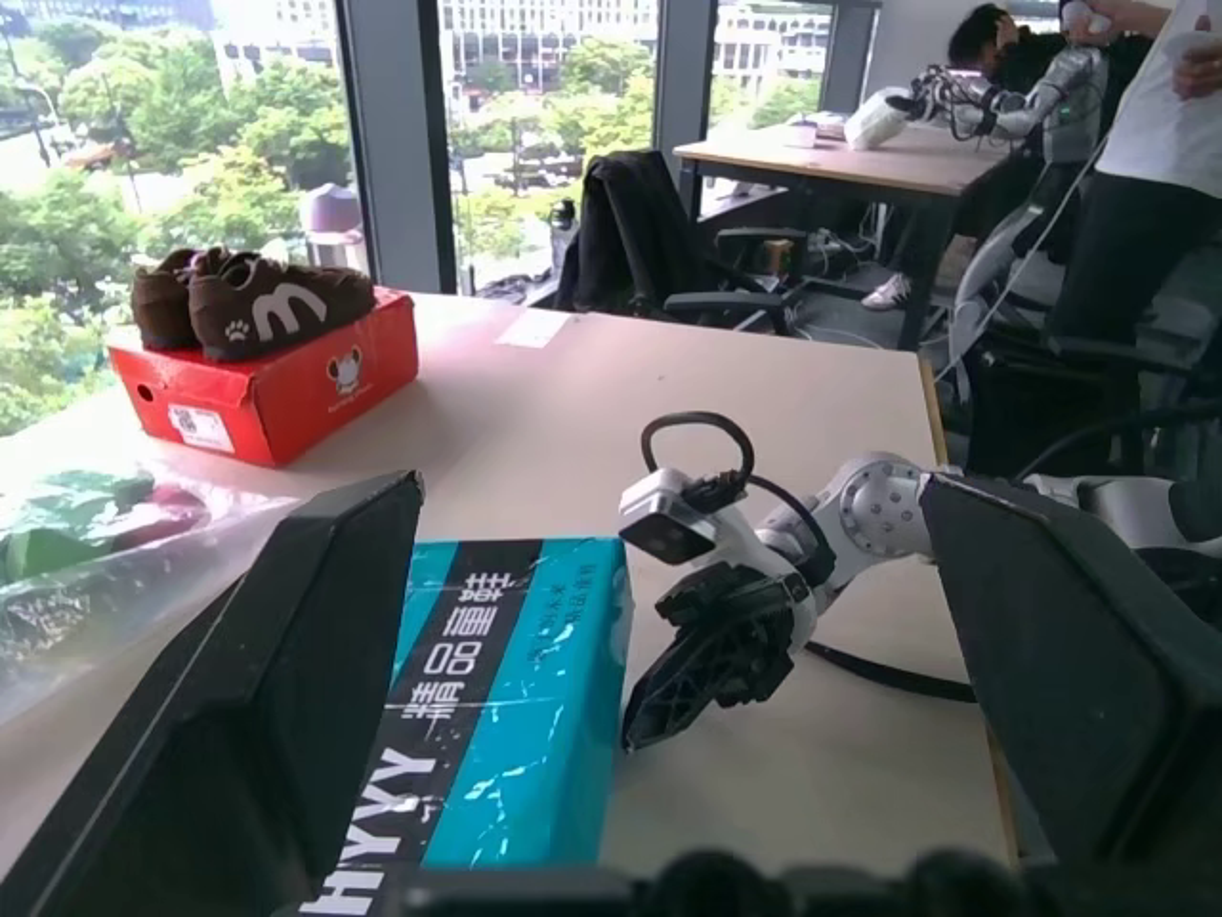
(1) Is the pixel column number of the shoebox lower than that of the image's centre column?
Solution: yes
(2) If the shoebox were pushed a little toward the right edge of the frame, would it get farther from the centre?
Solution: no
